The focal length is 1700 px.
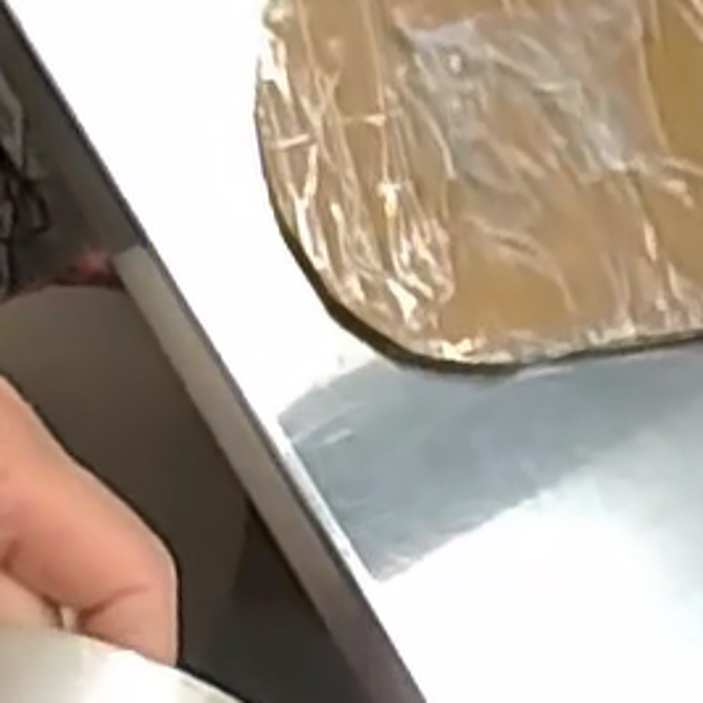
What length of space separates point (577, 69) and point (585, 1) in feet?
0.074

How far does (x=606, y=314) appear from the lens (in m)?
0.471

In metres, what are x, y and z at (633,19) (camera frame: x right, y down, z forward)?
(0.080, -0.095, 0.509)

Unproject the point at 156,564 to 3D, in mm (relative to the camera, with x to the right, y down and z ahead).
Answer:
(-34, 37, 292)

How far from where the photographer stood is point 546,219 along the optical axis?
0.481 m

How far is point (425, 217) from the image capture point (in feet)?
1.567

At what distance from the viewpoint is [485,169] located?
0.486 m

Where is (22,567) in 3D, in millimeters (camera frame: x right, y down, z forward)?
(-57, 37, 290)

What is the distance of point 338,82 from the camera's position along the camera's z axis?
0.497 metres

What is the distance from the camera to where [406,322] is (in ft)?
1.548

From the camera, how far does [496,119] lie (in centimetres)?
49.3

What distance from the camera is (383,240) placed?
1.567 ft

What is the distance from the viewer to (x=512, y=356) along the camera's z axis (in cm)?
46.9

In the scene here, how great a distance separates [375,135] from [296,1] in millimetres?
49

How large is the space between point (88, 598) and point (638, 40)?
0.282 meters
